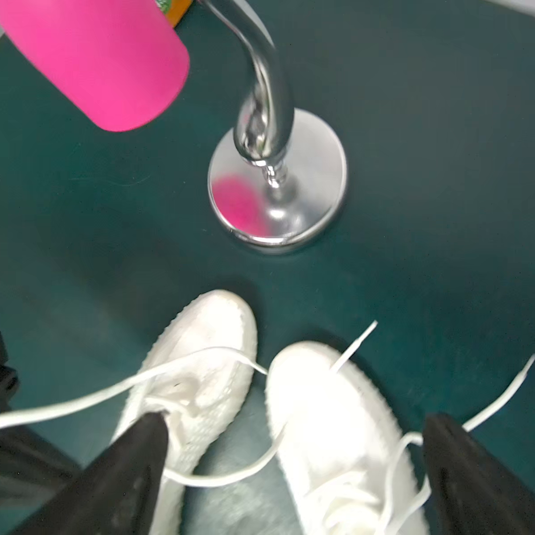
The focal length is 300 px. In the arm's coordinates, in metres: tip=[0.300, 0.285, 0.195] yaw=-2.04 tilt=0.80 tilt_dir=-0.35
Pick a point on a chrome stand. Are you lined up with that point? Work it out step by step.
Chrome stand: pixel (274, 214)
Spot straight below the gripper: (310, 397)
Offset right in the image ≈ -0.033 m
Offset up in the image ≈ 0.155 m
Image right, in the arm's axes = (cos(yaw), sin(yaw)) = (cos(-2.04), sin(-2.04)) = (-0.452, -0.892)
Image up, in the arm's axes = (-sin(yaw), cos(yaw)) = (0.892, -0.452)
Move = offset right * image right + offset up * image up = -0.033 * (-0.452, -0.892) + 0.155 * (0.892, -0.452) = (0.153, -0.041) m
Target = tip + move = (0.300, 0.285) + (0.153, -0.041) = (0.453, 0.244) m
Length of the move = sqrt(0.153^2 + (-0.041)^2) = 0.158 m
Lined up (within 0.02 m)? 0.158 >= 0.02, so no
